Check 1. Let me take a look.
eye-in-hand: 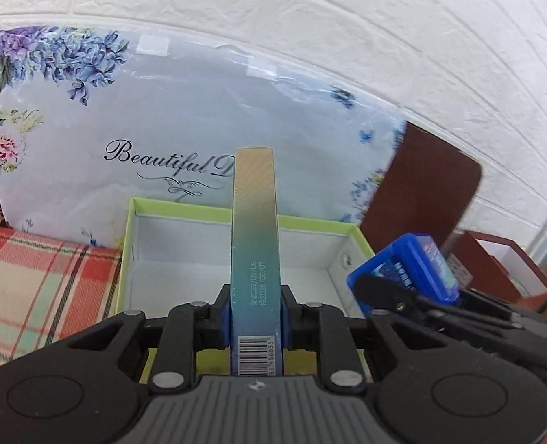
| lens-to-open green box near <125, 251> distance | 0.24 meters |
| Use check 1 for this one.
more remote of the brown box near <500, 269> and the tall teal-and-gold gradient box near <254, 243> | The brown box |
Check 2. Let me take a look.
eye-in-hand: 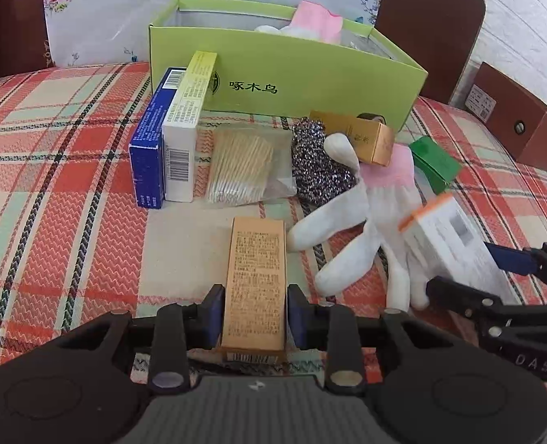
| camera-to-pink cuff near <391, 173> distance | 0.23 meters |
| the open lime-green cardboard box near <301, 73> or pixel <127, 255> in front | Pixel <127, 255> |
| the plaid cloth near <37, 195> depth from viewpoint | 0.18 meters |
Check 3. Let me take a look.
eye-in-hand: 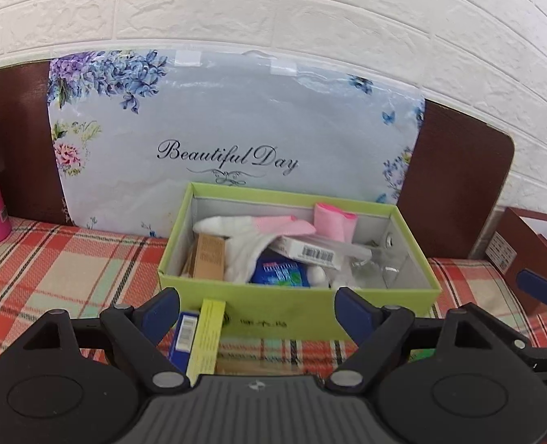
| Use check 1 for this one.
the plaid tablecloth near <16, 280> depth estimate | 0.24 meters |
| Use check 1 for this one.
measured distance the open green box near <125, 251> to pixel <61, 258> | 0.14 meters |
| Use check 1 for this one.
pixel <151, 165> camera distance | 0.30 meters |
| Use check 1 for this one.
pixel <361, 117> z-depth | 0.32 meters |
